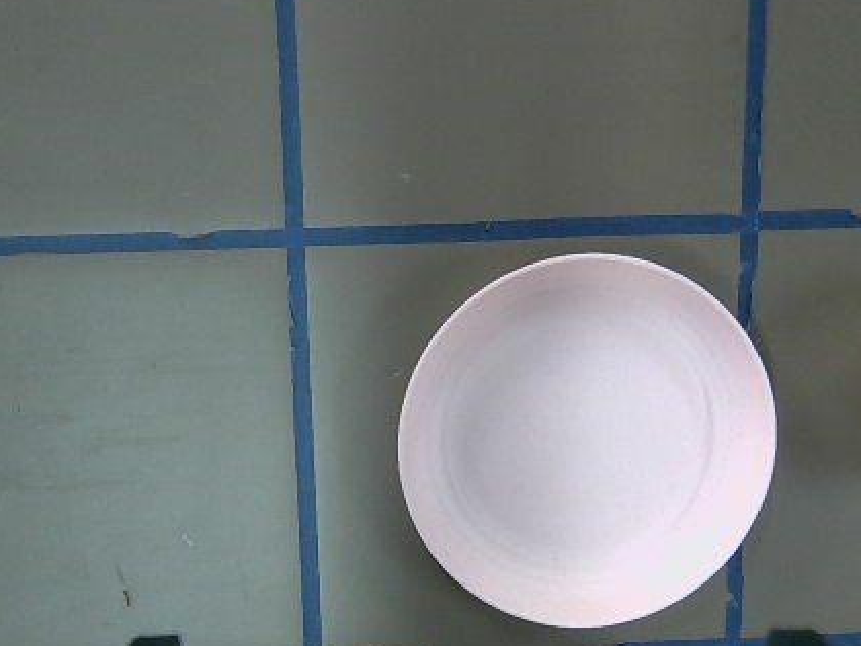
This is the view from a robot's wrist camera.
What's the minimum gripper opening that fits around the bowl at [587, 419] (mm)? Roughly is fine. Number only.
197
